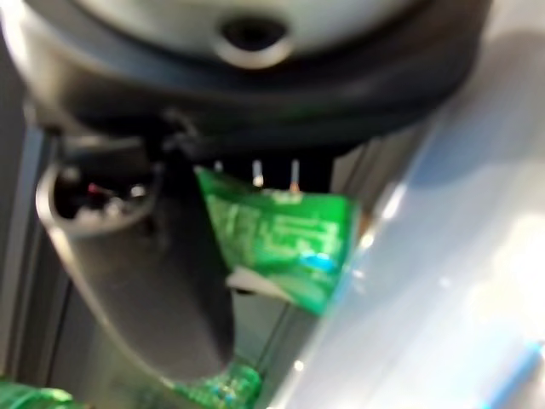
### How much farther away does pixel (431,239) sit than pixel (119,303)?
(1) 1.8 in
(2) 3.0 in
2

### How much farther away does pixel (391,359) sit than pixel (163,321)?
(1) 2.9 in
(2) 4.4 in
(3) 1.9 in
1

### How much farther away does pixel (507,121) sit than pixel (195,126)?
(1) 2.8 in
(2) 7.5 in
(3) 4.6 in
1

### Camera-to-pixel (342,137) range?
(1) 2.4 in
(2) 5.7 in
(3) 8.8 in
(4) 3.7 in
1

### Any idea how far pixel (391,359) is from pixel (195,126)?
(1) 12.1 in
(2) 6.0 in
2

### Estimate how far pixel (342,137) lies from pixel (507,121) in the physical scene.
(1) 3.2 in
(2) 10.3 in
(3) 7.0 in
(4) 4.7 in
4

